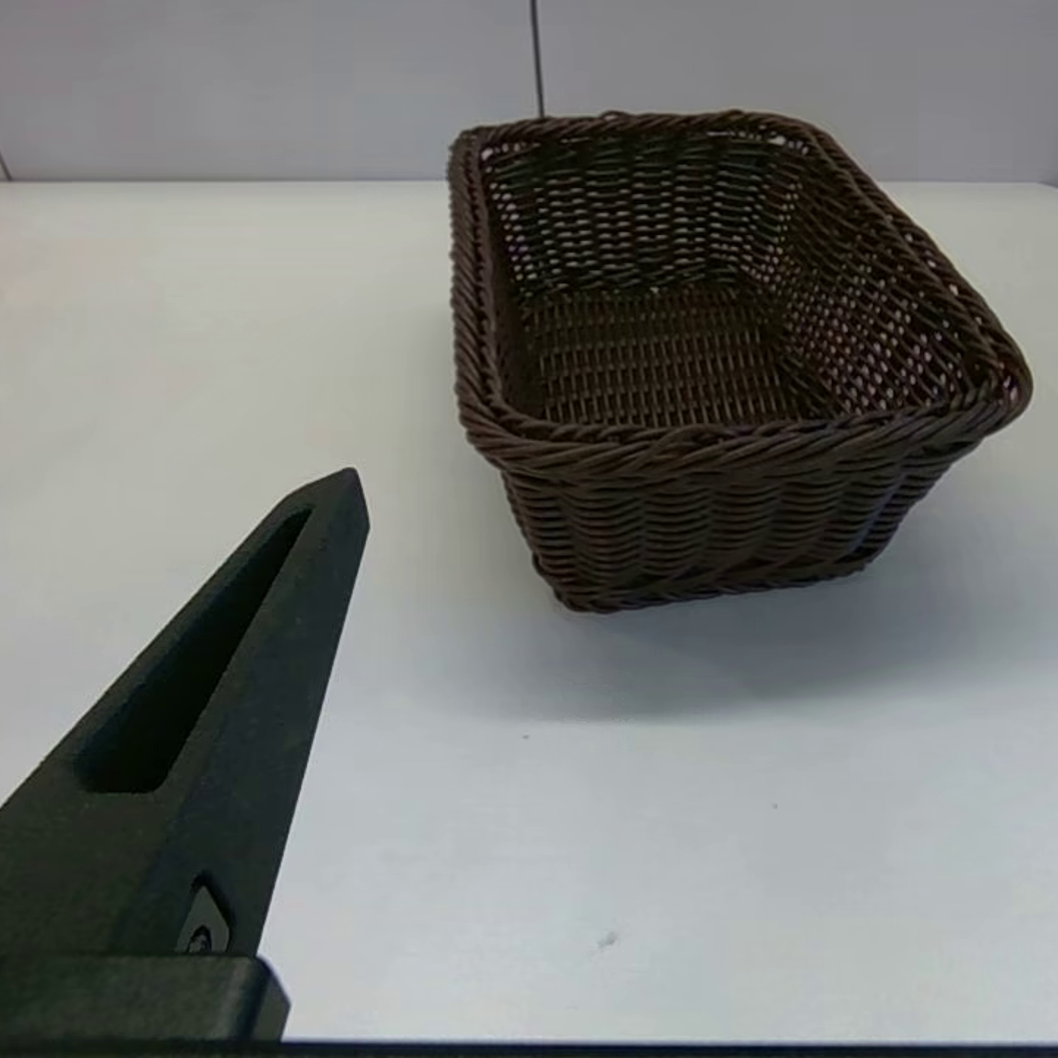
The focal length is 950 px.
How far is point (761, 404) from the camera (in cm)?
45.8
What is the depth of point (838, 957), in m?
0.260
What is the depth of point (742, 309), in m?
0.519
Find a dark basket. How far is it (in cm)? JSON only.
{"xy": [711, 324], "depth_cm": 51.2}
